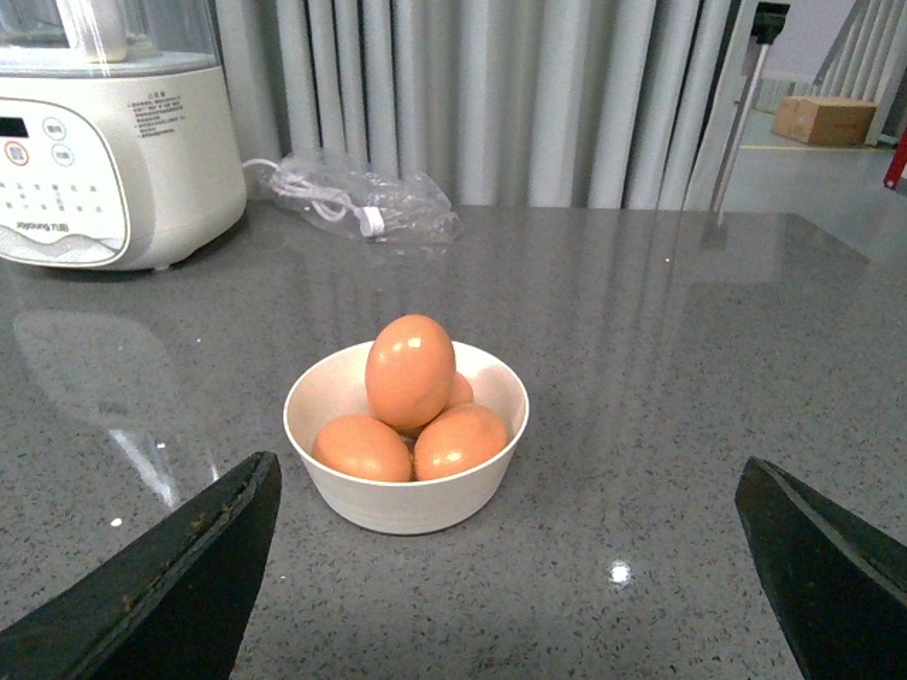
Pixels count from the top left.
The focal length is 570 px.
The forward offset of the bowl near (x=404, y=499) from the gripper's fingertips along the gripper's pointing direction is 10 cm.
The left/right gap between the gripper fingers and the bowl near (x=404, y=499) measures 3 cm left.
